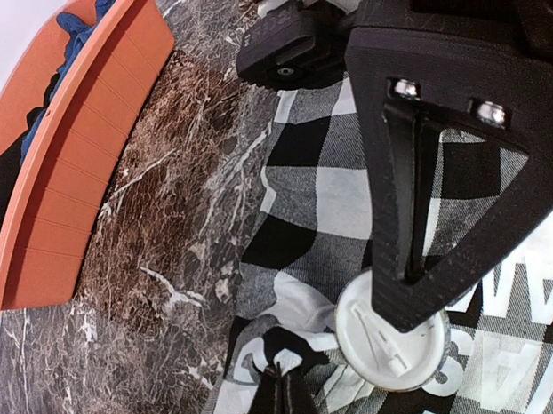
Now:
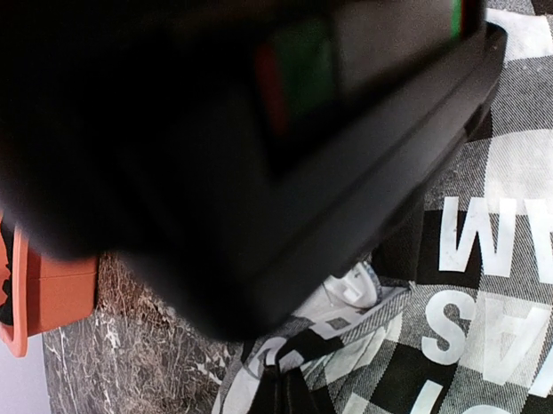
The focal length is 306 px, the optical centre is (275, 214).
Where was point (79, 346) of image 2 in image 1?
[45, 335]
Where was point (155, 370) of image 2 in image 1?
[135, 371]
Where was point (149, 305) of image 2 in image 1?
[142, 299]
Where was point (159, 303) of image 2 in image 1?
[154, 298]
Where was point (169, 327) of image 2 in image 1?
[162, 325]
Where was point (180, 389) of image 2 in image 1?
[162, 393]
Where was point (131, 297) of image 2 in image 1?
[120, 288]
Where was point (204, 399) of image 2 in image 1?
[190, 406]
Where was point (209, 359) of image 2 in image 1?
[205, 362]
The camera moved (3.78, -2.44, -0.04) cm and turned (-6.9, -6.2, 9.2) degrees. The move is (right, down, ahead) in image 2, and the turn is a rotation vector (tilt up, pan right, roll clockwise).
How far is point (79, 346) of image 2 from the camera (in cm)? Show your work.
Same point in image 1: (45, 335)
Lens distortion: too large to triangulate
Depth by eye ≈ 31.3 cm
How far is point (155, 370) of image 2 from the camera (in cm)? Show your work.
Same point in image 1: (135, 371)
Lens distortion: too large to triangulate
Depth by eye ≈ 23.9 cm
